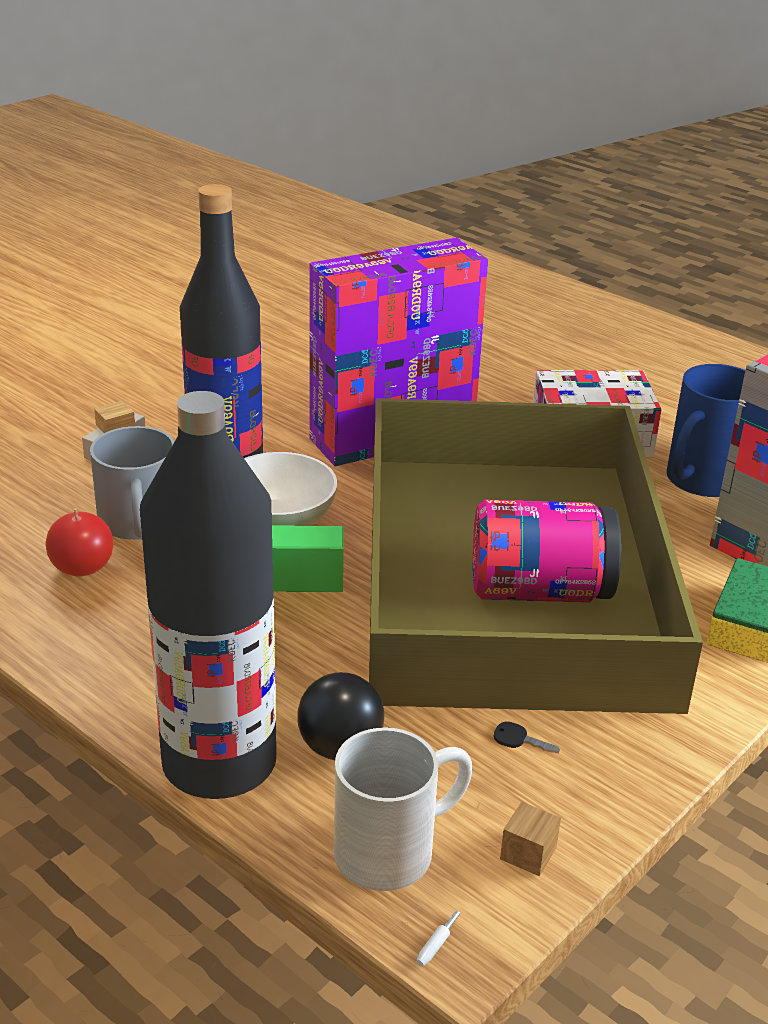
Could you estimate how far the mug at (390, 826) is from the camera? (Unit: m)
~0.87 m
i need the depth for the point at (760, 603)
(Unit: m)
~1.13 m
Of the point at (423, 267) and the point at (290, 148), which has the smaller depth?
the point at (423, 267)
Please determine whether the point at (55, 134) is closer to the camera than the point at (363, 569). Answer yes or no.
no
Is the point at (509, 842) in excess of 2 m from the lens? Answer yes or no.
no
Measure the straight-line distance from the mug at (390, 826) to the jar at (545, 551). (Unit: m)
~0.34 m
What's the depth of the bottle at (223, 325) in this frame? (Unit: m)
~1.22 m
How far away from the viewer does the jar at (545, 551) sit? (Unit: m)
~1.13 m
